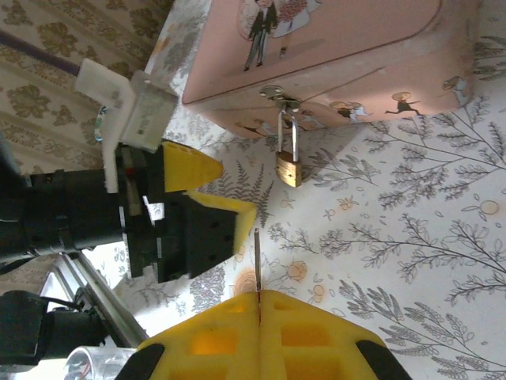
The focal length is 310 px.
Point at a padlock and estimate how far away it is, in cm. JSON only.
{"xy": [288, 166], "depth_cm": 27.9}
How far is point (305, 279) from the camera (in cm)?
25.8
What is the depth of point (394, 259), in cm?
21.7
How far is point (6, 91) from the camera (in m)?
0.590
